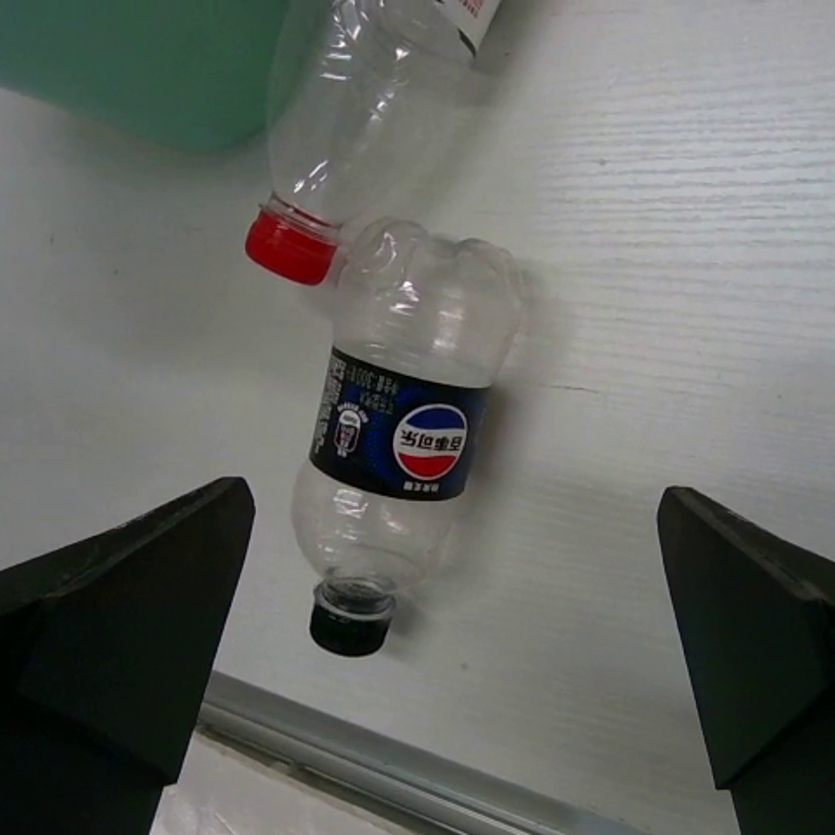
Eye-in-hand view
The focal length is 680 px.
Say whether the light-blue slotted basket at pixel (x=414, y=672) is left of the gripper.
not found

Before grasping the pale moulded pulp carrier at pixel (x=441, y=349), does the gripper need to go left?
not found

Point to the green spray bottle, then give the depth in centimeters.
green spray bottle not visible

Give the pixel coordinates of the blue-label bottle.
(x=399, y=503)

